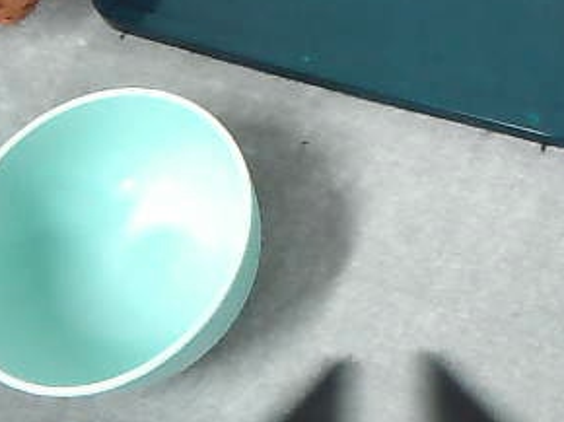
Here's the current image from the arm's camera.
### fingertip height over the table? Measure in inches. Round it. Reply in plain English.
The fingertips are 8 inches off the table.

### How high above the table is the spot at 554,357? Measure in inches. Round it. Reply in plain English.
Relative to the table, the height of the spot at 554,357 is 0 inches.

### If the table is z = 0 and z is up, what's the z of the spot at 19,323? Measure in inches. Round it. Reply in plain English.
Relative to the table, the height of the spot at 19,323 is 1 inch.

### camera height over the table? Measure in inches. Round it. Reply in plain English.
The camera is 13 inches above the table.

